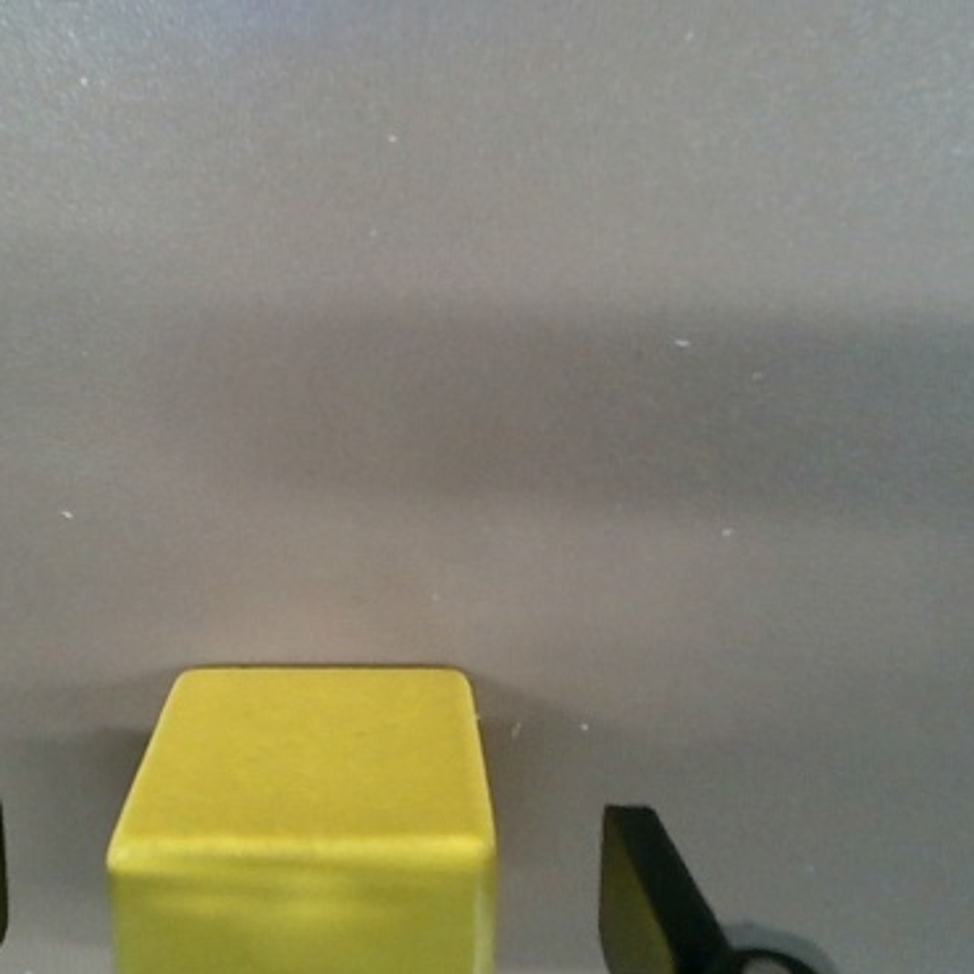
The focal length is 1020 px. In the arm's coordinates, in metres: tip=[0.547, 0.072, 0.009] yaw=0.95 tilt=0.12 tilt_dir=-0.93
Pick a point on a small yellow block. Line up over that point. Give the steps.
Small yellow block: at (305, 880)
Going straight down, the gripper lands at: (312, 830)
Error right in the image ≈ 0.003 m
Error up in the image ≈ 0.015 m, after correcting for the viewing angle (in raw pixels, the point is below the landing spot)
Image right, in the arm's axes = (cos(yaw), sin(yaw)) = (cos(0.95), sin(0.95)) = (0.582, 0.813)
Image up, in the arm's axes = (-sin(yaw), cos(yaw)) = (-0.813, 0.582)
Move = error right × image right + error up × image up = 0.003 × (0.582, 0.813) + 0.015 × (-0.813, 0.582) = (-0.010, 0.011) m
Goal = tip + move = (0.547, 0.072) + (-0.010, 0.011) = (0.537, 0.083) m
Distance to move = √((-0.010)² + 0.011²) = 0.015 m
Already lined up (within 0.02 m)? 0.015 < 0.02, so yes
